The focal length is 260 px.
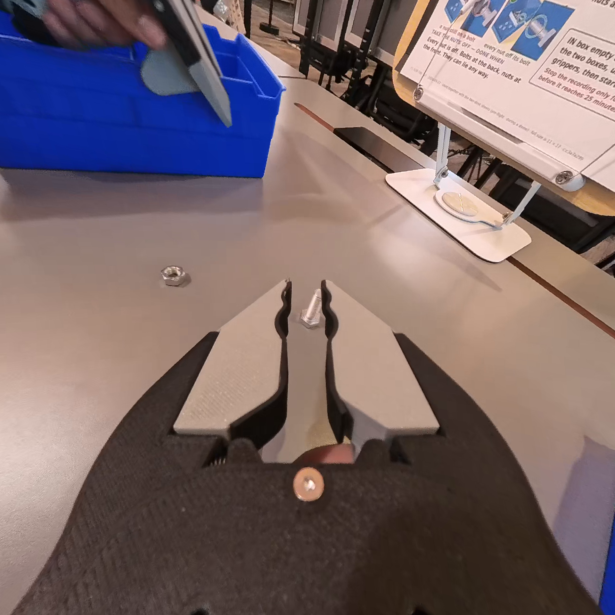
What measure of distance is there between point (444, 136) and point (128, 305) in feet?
1.526

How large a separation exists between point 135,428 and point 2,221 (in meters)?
0.280

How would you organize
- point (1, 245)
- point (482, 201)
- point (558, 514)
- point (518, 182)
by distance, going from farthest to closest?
point (518, 182), point (482, 201), point (1, 245), point (558, 514)

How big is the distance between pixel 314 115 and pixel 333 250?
1.394 feet

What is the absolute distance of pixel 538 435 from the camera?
0.700 ft

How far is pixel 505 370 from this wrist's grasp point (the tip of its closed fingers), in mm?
225

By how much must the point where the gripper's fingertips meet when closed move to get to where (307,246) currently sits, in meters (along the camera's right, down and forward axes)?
(0.001, -0.054, 0.135)

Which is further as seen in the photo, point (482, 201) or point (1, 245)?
point (482, 201)

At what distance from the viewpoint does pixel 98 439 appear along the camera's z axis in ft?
0.477

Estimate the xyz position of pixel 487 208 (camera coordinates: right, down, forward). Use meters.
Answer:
(0.318, -0.175, 0.456)

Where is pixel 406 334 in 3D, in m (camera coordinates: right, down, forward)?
(0.095, 0.026, 0.245)

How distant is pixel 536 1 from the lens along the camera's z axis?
243 mm

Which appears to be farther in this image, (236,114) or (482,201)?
(482,201)

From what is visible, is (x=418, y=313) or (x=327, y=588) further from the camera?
(x=418, y=313)

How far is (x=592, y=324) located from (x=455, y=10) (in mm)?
404

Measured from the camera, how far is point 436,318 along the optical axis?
268 millimetres

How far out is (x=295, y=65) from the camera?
12.005ft

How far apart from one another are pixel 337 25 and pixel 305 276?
3.366 ft

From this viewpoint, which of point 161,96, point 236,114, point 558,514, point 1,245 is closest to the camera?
point 558,514

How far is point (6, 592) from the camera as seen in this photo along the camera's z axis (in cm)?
10.9

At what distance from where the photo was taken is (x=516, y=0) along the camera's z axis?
25.1cm

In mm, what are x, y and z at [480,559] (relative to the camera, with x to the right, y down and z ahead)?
(27, 40, 41)

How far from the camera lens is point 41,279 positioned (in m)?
0.193

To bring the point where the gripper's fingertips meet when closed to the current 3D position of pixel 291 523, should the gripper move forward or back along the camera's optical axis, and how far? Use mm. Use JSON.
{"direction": "back", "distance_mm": 108}

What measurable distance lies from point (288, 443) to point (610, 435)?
29.1cm

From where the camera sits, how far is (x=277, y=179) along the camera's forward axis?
1.170 ft

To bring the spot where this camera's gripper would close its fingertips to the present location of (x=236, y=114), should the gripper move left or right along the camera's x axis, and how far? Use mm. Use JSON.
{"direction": "left", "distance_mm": 75}
